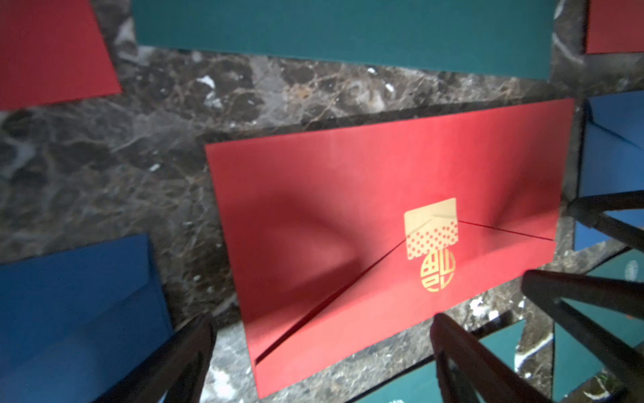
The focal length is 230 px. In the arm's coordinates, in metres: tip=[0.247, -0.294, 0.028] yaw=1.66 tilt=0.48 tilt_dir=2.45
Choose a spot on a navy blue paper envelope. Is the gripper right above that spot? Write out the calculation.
Navy blue paper envelope: at (86, 318)
Spot straight below the gripper: (306, 305)
Gap right in the image ≈ -0.082 m
Gap up in the image ≈ 0.010 m, after correcting for the viewing angle (in raw pixels, the point is below the landing spot)
Image right, in the arm's axes = (cos(yaw), sin(yaw)) = (cos(1.66), sin(1.66)) = (-0.089, 0.996)
Image up, in the arm's axes = (-sin(yaw), cos(yaw)) = (-0.996, -0.089)
Move = gap right × image right + gap up × image up = -0.082 × (-0.089, 0.996) + 0.010 × (-0.996, -0.089) = (-0.003, -0.083) m
Target = tip + move = (0.247, -0.294) + (-0.003, -0.083) = (0.244, -0.377) m
Distance to move = √((-0.003)² + (-0.083)²) = 0.083 m
Lined up (within 0.02 m)? 0.083 ≥ 0.02, so no
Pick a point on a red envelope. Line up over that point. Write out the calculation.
Red envelope: at (318, 193)
Spot straight below the gripper: (306, 305)
Gap right in the image ≈ 0.004 m
Gap up in the image ≈ 0.050 m
Image right, in the arm's axes = (cos(yaw), sin(yaw)) = (cos(1.66), sin(1.66)) = (-0.089, 0.996)
Image up, in the arm's axes = (-sin(yaw), cos(yaw)) = (-0.996, -0.089)
Move = gap right × image right + gap up × image up = 0.004 × (-0.089, 0.996) + 0.050 × (-0.996, -0.089) = (-0.050, 0.000) m
Target = tip + move = (0.247, -0.294) + (-0.050, 0.000) = (0.197, -0.294) m
Distance to move = √((-0.050)² + 0.000²) = 0.050 m
Lined up already (within 0.02 m)? 0.050 ≥ 0.02, so no
